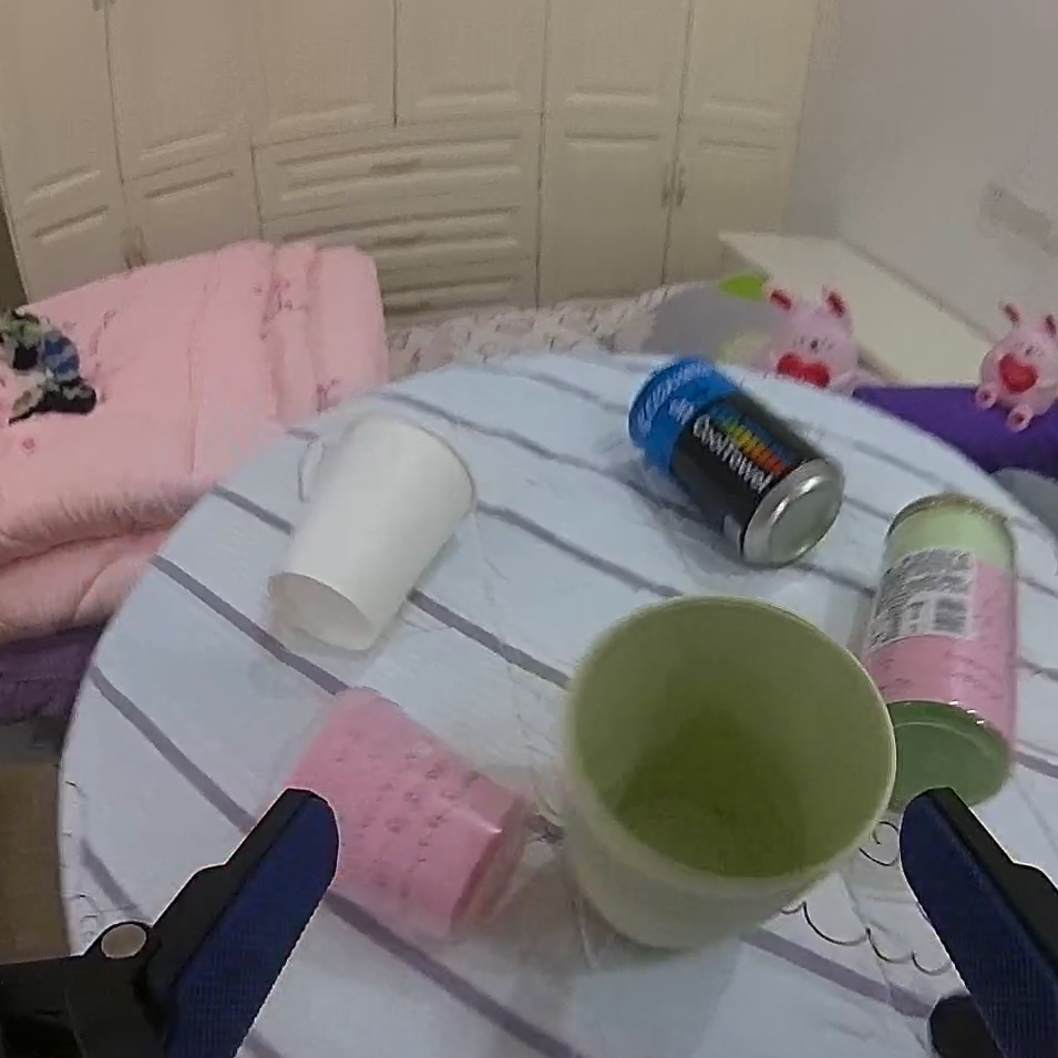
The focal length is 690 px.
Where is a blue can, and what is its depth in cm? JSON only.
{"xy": [742, 466], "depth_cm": 31.0}
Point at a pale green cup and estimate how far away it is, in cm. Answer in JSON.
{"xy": [725, 741], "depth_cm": 20.9}
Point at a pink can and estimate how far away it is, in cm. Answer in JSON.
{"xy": [940, 656], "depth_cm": 22.0}
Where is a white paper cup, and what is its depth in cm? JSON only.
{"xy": [392, 491], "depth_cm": 27.2}
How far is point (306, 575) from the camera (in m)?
0.24
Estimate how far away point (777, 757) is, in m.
0.20
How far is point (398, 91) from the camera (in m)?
1.35
